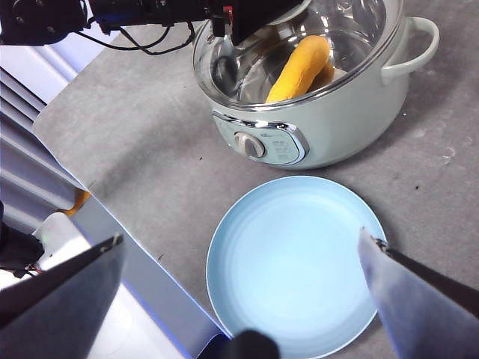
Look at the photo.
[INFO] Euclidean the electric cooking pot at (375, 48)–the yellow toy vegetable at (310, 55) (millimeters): 110
